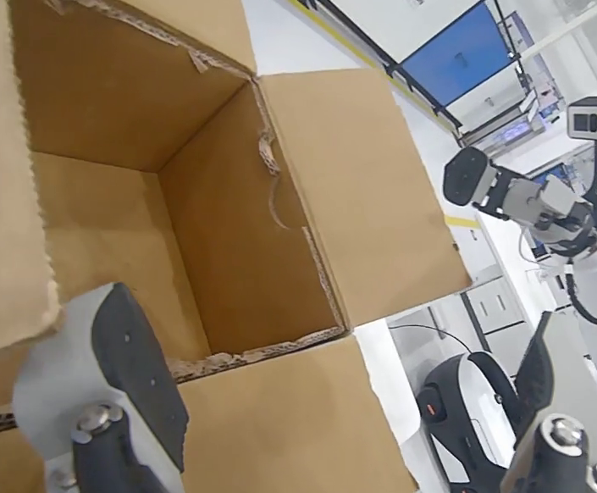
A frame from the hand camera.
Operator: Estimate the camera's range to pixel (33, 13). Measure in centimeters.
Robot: 25 centimeters.
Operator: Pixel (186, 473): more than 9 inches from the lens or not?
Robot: No.
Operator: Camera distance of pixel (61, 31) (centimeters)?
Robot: 26 centimeters.
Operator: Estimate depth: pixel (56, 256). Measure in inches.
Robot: 13 inches.
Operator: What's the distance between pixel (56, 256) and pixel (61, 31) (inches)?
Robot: 6 inches.
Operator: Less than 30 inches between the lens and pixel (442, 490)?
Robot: No.
